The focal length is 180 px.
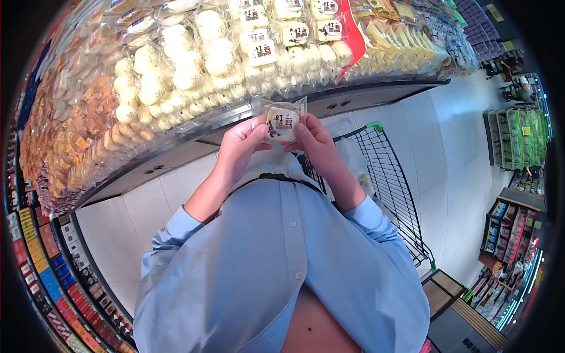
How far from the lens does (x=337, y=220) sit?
0.30 meters

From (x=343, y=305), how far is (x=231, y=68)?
0.46 meters

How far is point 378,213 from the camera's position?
37.2cm

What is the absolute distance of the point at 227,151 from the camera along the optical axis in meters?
0.31

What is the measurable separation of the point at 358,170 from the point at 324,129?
0.54 metres

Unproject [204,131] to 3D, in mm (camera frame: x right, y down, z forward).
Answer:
(-314, -213, 679)

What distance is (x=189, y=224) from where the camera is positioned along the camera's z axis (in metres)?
0.32

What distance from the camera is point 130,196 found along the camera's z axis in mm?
1433

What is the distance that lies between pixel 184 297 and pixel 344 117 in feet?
5.02

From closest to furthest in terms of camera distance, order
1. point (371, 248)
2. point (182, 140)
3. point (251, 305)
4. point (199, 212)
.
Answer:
point (251, 305), point (371, 248), point (199, 212), point (182, 140)

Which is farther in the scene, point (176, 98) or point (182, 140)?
point (182, 140)

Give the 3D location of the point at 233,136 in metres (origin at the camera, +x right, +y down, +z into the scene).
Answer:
(-0.088, -0.086, 0.317)

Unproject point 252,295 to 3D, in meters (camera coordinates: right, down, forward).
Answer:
(-0.033, 0.128, 0.176)

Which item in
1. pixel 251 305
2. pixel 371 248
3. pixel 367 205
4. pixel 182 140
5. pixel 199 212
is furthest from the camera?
pixel 182 140

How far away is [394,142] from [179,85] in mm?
1774

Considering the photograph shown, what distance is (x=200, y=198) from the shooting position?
1.042 ft

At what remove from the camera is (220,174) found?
0.31 m

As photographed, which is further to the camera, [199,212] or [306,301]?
[199,212]

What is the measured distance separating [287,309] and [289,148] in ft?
1.01

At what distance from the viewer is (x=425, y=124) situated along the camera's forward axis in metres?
1.41

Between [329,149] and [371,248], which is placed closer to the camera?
[371,248]

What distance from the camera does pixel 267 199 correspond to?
323mm

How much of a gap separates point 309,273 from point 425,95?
2.31 metres
